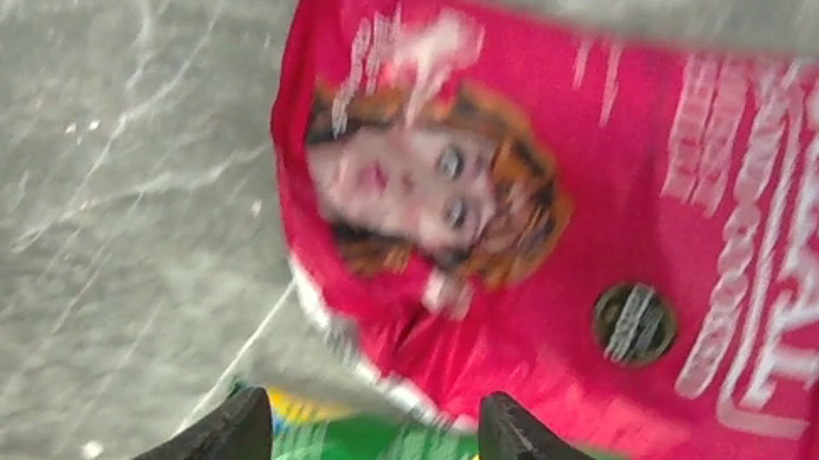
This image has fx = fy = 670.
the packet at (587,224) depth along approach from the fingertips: 10 centimeters
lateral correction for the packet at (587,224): right
